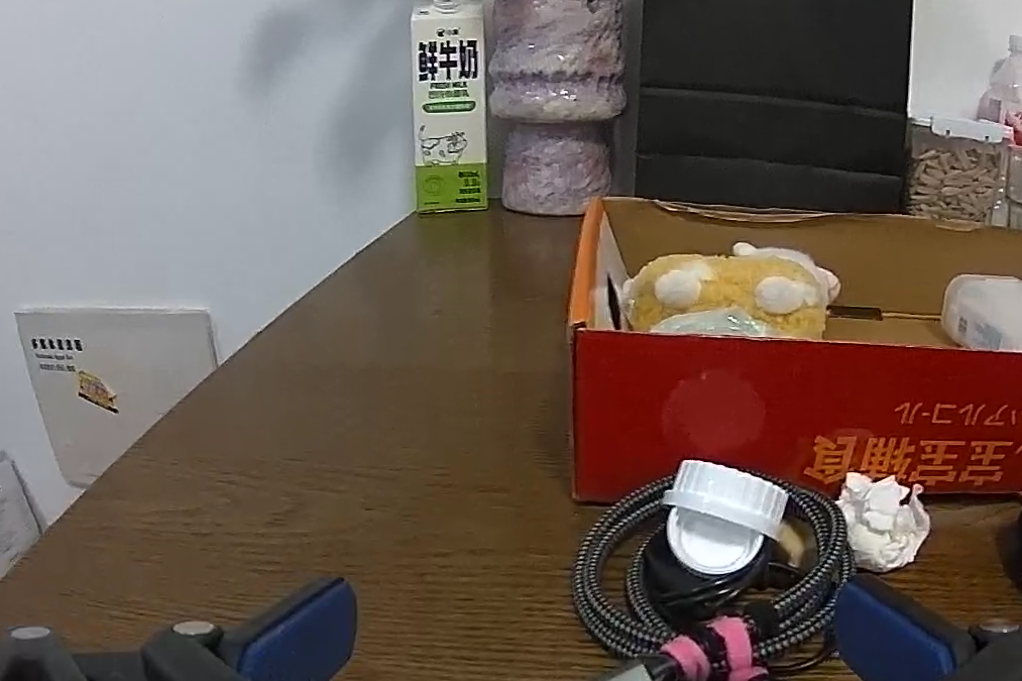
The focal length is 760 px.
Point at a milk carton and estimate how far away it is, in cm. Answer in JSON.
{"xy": [449, 14], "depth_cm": 65.5}
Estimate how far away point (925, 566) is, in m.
0.253
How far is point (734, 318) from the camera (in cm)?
29.8
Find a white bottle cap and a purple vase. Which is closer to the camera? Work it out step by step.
White bottle cap: at (723, 511), depth ≈ 23.1 cm
Purple vase: at (555, 73), depth ≈ 64.5 cm
Depths: 23.1 < 64.5
Closer to the camera: white bottle cap
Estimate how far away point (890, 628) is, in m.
0.116
